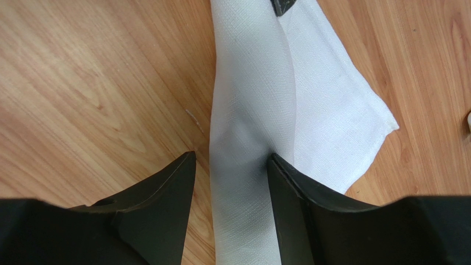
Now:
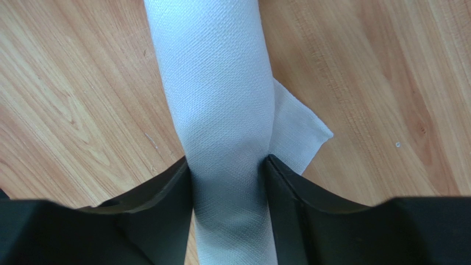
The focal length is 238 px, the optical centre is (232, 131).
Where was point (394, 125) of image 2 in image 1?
[370, 81]
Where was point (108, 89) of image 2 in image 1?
[146, 66]
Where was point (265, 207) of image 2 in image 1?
moved
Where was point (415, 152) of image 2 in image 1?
[383, 101]
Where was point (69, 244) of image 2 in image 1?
on the gripper
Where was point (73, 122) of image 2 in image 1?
[100, 107]
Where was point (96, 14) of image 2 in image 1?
out of view
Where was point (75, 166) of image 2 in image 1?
[102, 161]
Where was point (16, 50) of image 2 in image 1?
[23, 21]
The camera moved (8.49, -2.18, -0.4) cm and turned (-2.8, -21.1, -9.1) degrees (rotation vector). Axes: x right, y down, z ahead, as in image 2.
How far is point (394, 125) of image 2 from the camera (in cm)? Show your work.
Same point in image 1: (370, 81)
Lens distortion: small
With the camera's turn undone = (370, 81) rotated by (2.8, 21.1, 9.1) degrees = (542, 87)
Shift in x = 542 − 394 = 148 px
Pixels from centre = 542 − 232 = 310 px
Depth = (focal length × move right − pixels from centre × move ahead) ÷ shift = (238 × 8.49 − 310 × (-0.4)) ÷ 148 = (2020.62 − (-124)) ÷ 148 = 2144.62 ÷ 148 = 14.5 cm
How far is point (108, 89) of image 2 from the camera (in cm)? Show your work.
Same point in image 1: (146, 66)
Lens distortion: small
With the camera's turn undone = (146, 66) rotated by (2.8, 21.1, 9.1) degrees = (248, 51)
Shift in x = 248 − 108 = 140 px
Pixels from centre = 248 − 232 = 16 px
Depth = (focal length × move right − pixels from centre × move ahead) ÷ shift = (238 × 8.49 − 16 × (-0.4)) ÷ 140 = (2020.62 − (-6.4)) ÷ 140 = 2027.02 ÷ 140 = 14.5 cm
